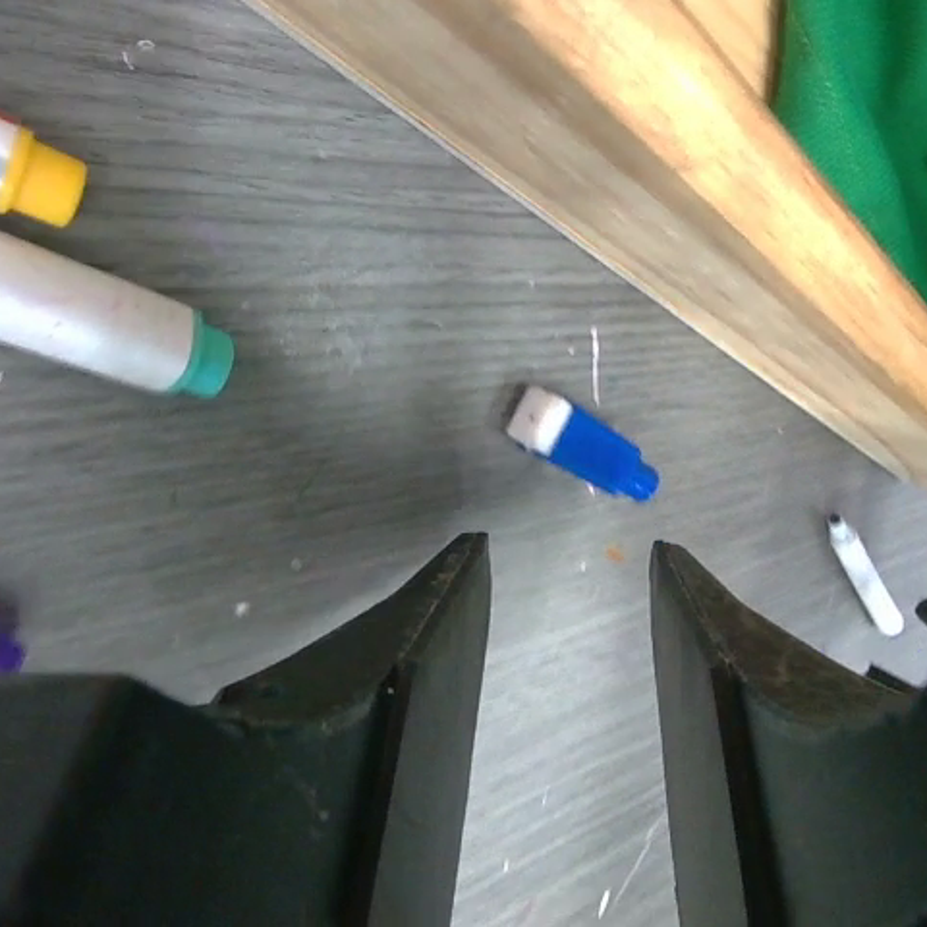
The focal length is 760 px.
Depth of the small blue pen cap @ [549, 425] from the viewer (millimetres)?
151 millimetres.
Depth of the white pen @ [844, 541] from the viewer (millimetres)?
249 millimetres.
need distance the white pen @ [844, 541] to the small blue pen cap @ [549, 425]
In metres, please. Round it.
0.14 metres.
